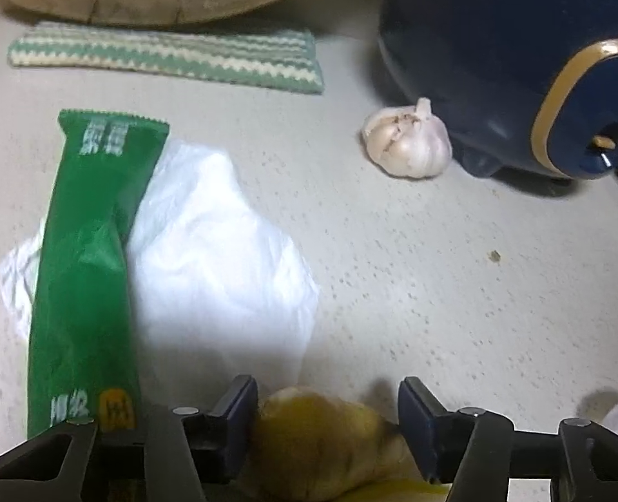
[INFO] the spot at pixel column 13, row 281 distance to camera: 17.4 centimetres
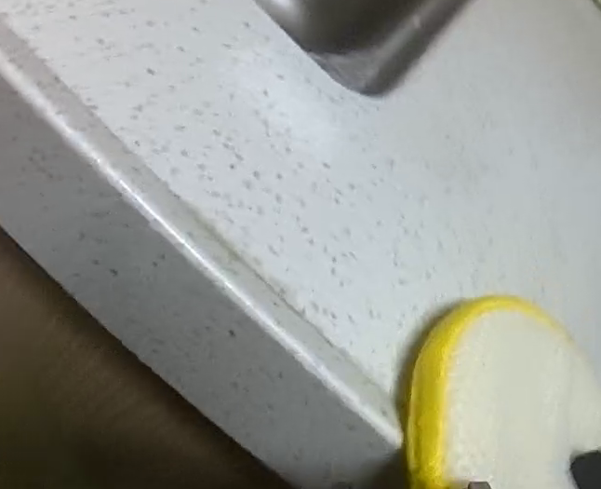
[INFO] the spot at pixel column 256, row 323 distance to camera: 17.1 centimetres
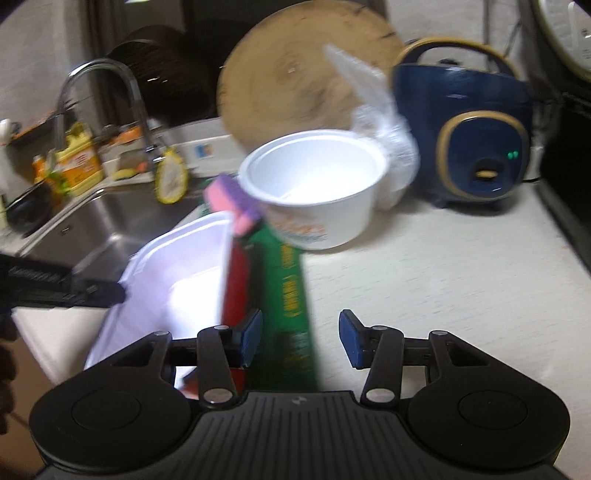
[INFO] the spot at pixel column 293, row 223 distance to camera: 25.1 centimetres
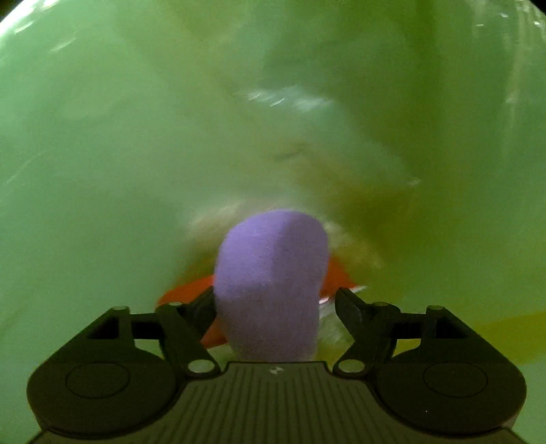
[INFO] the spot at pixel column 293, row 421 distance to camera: 4.0 centimetres
